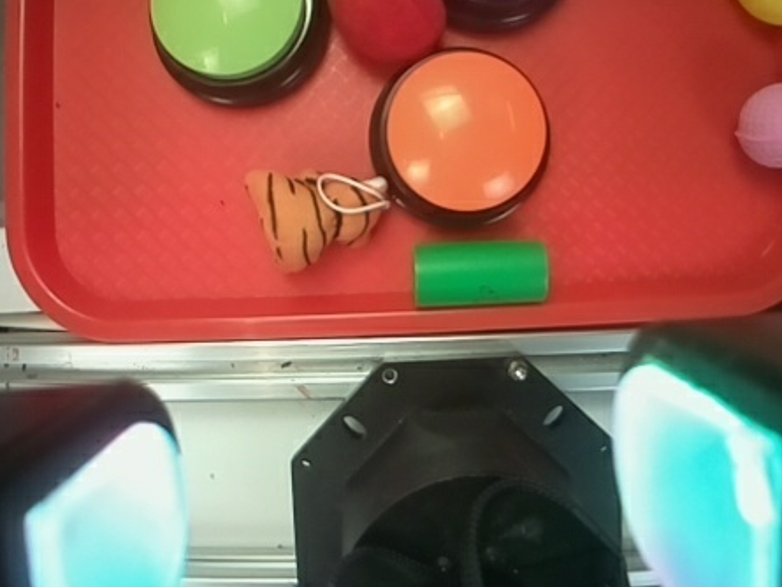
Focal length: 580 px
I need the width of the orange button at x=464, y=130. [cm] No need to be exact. 8 centimetres.
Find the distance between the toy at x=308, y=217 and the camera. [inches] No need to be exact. 10 inches.
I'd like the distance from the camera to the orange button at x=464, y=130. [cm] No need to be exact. 26 centimetres.
